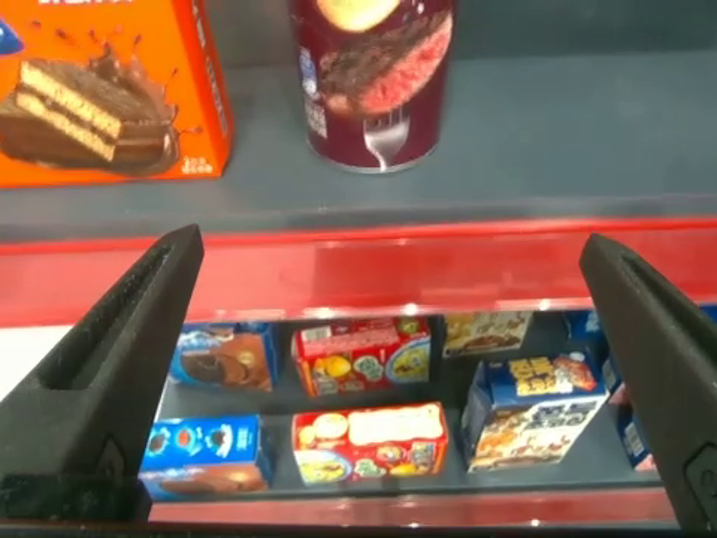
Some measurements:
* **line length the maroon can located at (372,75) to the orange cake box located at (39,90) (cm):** 14
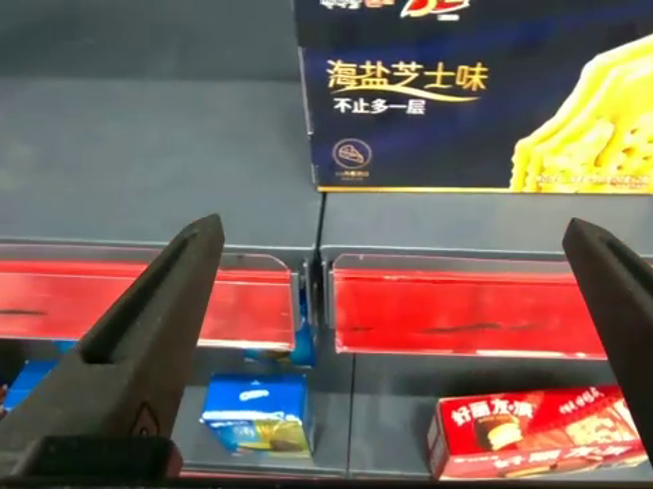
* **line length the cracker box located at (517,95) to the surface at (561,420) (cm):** 38
